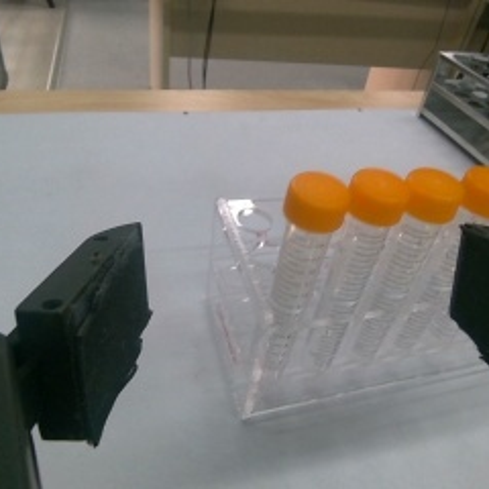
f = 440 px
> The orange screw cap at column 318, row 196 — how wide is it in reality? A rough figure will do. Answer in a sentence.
My estimate is 0.02m.
